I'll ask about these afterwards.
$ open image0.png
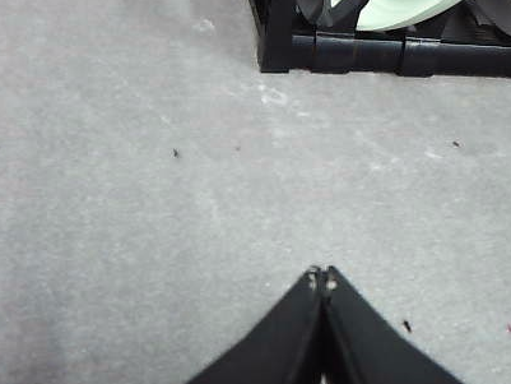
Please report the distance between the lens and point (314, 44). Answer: The depth is 32.1 centimeters.
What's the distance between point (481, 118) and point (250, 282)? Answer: That's roughly 17.8 centimeters.
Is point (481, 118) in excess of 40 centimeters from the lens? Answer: no
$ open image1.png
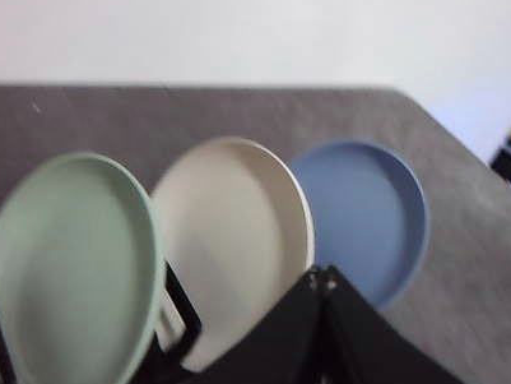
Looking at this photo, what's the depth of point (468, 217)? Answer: Its depth is about 89.9 centimeters.
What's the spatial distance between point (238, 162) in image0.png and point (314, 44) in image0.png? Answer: Estimated: 9.4 centimeters.
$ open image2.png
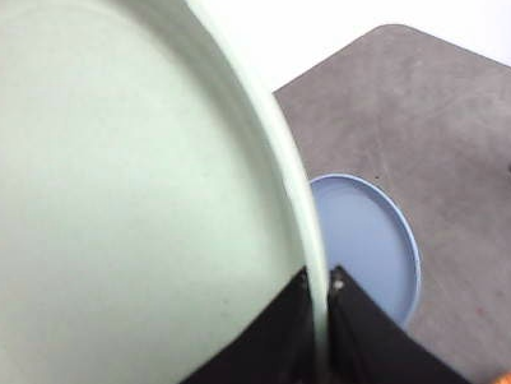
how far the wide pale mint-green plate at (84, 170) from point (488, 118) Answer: 87.2 centimeters or so.
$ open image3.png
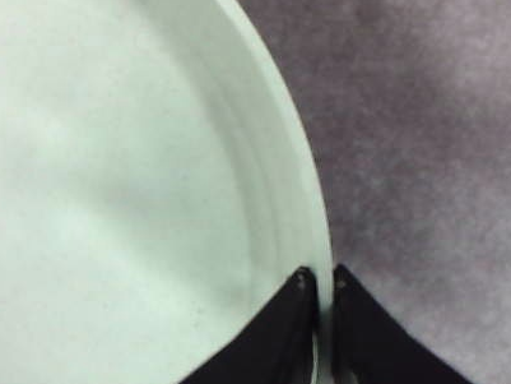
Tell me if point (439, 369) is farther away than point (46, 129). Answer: no
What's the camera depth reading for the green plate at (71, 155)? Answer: 16.9 centimeters from the camera.
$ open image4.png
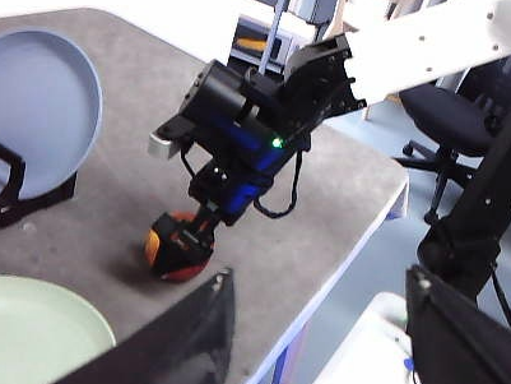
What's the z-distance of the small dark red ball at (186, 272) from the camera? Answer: The small dark red ball at (186, 272) sits about 65.1 centimeters away.
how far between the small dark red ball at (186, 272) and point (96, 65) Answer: About 55.6 centimeters.
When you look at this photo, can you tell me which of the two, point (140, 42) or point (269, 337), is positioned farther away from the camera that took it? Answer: My answer is point (140, 42).
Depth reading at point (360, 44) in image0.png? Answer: Maybe 32.5 centimeters.
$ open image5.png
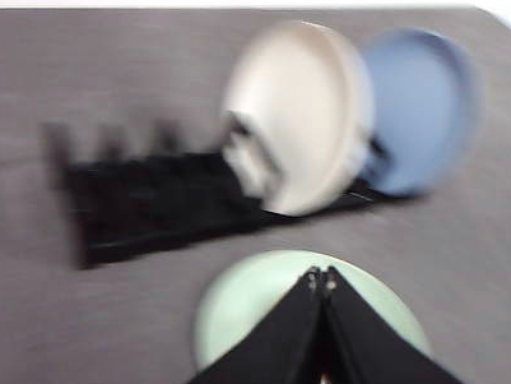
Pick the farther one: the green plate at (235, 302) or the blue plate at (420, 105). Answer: The blue plate, it's more distant.
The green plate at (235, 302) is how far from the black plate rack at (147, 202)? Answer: Around 14.1 centimeters, point to point.
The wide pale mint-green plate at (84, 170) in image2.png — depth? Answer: The camera is 17.2 centimeters from the wide pale mint-green plate at (84, 170) in image2.png.
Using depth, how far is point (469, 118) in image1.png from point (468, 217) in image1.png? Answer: Somewhere around 67.8 centimeters.
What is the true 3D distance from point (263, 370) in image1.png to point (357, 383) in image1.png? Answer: The distance is about 1.4 centimeters.
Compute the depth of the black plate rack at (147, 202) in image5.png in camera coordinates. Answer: It's roughly 59.7 centimeters from the lens.
